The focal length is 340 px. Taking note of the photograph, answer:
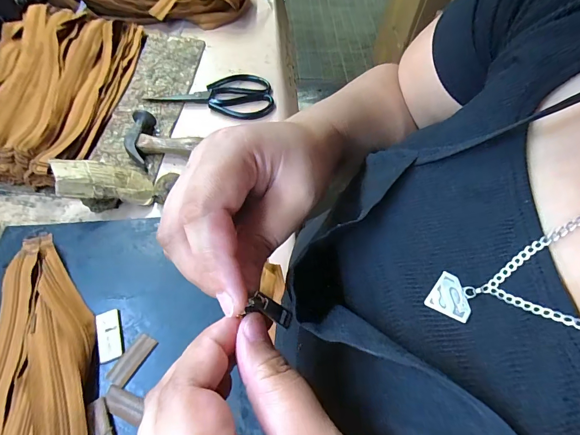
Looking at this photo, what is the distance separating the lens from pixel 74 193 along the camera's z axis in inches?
15.11

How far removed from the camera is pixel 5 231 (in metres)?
0.390

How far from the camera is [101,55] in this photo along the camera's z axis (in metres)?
0.569

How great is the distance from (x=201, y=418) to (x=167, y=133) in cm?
48.6

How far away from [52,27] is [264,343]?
0.684 m

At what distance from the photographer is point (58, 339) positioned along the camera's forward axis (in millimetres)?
315

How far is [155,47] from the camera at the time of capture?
63.5 centimetres

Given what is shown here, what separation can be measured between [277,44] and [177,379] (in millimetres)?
699

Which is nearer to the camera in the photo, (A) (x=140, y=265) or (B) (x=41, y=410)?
(B) (x=41, y=410)

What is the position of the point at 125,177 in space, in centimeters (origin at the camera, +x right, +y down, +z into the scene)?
(-21.3, -5.2, 43.5)

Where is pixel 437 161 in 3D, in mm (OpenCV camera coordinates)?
(84, -32, 192)

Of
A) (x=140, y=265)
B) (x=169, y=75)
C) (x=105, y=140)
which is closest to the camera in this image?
(x=140, y=265)

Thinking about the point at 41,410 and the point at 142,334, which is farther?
the point at 142,334

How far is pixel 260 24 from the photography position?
2.369 ft

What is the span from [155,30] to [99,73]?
177mm

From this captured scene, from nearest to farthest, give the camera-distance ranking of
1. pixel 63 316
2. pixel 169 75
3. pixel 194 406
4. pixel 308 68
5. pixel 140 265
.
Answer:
pixel 194 406, pixel 63 316, pixel 140 265, pixel 169 75, pixel 308 68

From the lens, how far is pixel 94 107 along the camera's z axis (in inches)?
20.48

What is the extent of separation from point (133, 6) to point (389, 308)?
2.448ft

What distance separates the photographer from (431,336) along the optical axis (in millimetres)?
160

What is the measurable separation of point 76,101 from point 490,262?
0.573 m

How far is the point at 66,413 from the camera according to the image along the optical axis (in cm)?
28.4

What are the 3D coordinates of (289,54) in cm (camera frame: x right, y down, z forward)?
(0.0, -34.5, 70.7)

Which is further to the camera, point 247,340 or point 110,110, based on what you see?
point 110,110
